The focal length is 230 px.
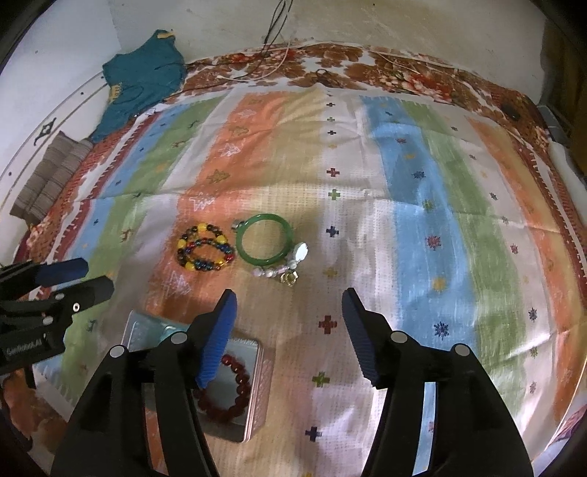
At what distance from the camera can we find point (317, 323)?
0.223 meters

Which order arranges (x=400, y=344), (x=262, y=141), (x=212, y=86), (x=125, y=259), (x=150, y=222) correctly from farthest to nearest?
(x=212, y=86), (x=262, y=141), (x=150, y=222), (x=125, y=259), (x=400, y=344)

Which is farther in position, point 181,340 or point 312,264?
point 312,264

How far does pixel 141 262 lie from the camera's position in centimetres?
27.1

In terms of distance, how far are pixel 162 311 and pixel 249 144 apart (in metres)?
0.320

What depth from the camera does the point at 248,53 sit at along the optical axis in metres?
0.679

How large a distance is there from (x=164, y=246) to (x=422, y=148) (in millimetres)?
481

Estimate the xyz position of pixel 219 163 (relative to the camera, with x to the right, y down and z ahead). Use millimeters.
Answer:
(-131, -136, 372)

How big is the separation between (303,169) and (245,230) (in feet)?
0.435

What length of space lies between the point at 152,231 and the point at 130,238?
4.8 centimetres

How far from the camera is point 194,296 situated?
251mm

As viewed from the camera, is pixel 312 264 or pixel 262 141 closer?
pixel 312 264

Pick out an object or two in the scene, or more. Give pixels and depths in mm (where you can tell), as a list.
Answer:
- charm [290,264]: 256 mm
- dark red bracelet [244,378]
- green bangle [264,261]

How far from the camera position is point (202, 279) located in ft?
0.863

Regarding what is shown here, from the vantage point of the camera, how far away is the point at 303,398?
0.576 ft

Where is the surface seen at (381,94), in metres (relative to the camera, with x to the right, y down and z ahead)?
(0.247, -0.406, 0.497)

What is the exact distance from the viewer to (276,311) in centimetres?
23.7

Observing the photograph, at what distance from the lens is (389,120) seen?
1.353 ft
